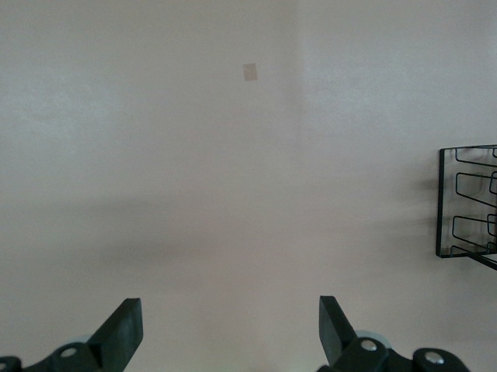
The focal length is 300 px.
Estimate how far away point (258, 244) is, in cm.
60.7
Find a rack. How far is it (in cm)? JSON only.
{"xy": [467, 218], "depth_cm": 61.5}
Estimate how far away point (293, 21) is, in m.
0.543
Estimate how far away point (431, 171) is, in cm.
59.7
